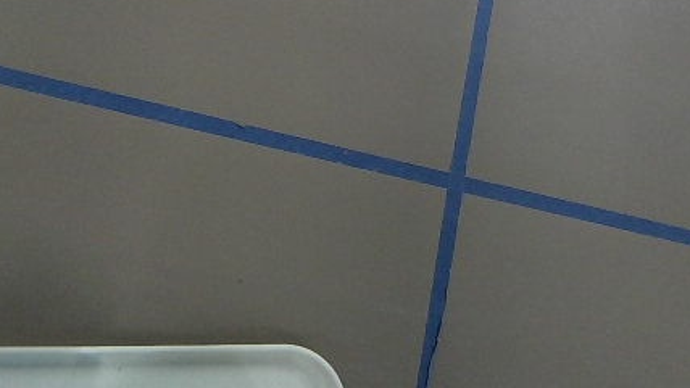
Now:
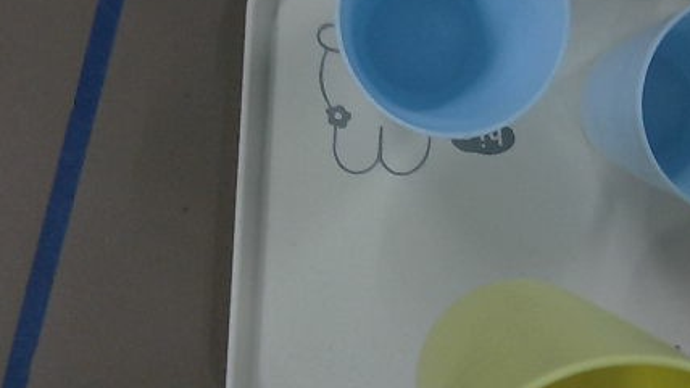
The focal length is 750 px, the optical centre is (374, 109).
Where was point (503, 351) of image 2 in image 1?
out of view
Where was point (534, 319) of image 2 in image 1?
out of view
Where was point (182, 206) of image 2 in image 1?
out of view
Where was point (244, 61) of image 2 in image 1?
out of view
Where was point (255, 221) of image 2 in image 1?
out of view
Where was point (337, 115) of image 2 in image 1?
out of view
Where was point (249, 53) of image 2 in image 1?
out of view
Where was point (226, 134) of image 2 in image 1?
out of view
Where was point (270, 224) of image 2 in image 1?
out of view
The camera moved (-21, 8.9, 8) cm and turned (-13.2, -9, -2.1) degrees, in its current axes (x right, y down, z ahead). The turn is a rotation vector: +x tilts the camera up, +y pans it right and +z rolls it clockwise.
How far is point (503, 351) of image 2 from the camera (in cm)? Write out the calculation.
Same point in image 1: out of view, so can't triangulate
Estimated depth ≈ 17.4 cm
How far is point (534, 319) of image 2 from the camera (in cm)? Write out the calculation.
Same point in image 1: out of view, so can't triangulate
Estimated depth ≈ 18.6 cm
